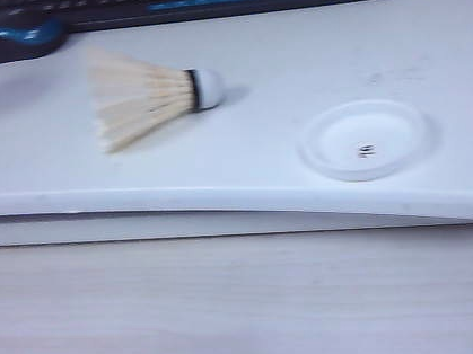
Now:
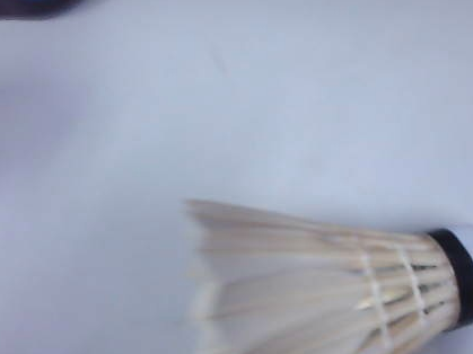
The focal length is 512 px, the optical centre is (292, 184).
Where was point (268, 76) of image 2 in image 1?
[148, 61]
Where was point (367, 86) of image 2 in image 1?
[193, 57]
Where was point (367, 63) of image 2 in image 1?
[195, 50]
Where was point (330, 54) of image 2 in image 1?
[179, 49]
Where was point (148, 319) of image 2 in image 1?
[76, 135]
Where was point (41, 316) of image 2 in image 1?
[28, 142]
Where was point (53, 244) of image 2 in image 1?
[36, 123]
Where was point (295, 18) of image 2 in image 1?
[165, 40]
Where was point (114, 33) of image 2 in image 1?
[74, 57]
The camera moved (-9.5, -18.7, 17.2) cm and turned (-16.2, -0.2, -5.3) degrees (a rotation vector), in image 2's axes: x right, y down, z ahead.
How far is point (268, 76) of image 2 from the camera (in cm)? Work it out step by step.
Match in image 1: (148, 61)
Lens distortion: small
Without the rotation = (148, 61) rotated by (16.2, 0.2, 5.3) degrees = (153, -123)
Shift in y = -123 − 76 = -199 px
Pixels from centre = -123 − 184 = -307 px
Depth = (focal length × move down − pixels from centre × move ahead) / shift = (512 × (-18.7) − (-307) × 17.2) / (-199) = (-9574.4 − (-5280.4)) / (-199) = -4294 / (-199) = 21.6 cm
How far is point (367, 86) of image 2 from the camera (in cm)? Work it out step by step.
Match in image 1: (193, 57)
Lens distortion: small
Without the rotation = (193, 57) rotated by (16.2, 0.2, 5.3) degrees = (204, -123)
Shift in y = -123 − 86 = -209 px
Pixels from centre = -123 − 184 = -307 px
Depth = (focal length × move down − pixels from centre × move ahead) / shift = (512 × (-18.7) − (-307) × 17.2) / (-209) = (-9574.4 − (-5280.4)) / (-209) = -4294 / (-209) = 20.5 cm
